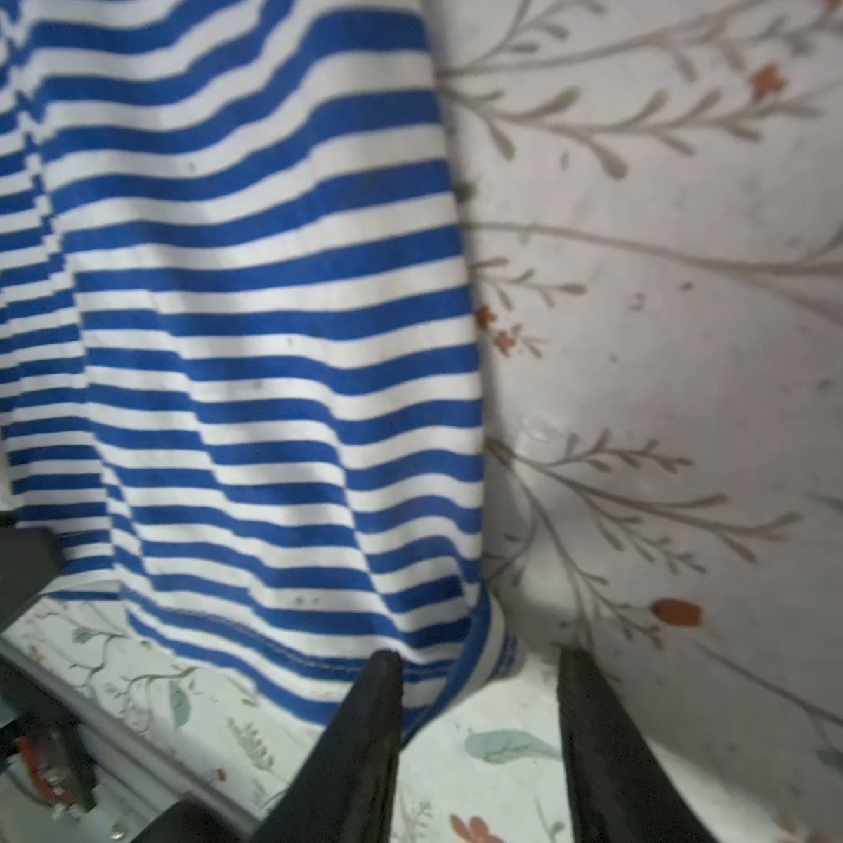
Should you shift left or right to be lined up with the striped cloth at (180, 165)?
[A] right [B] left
B
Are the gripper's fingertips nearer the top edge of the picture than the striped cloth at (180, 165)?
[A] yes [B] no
B
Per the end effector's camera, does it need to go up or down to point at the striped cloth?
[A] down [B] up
B
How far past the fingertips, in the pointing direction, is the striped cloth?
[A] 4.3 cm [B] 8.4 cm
A
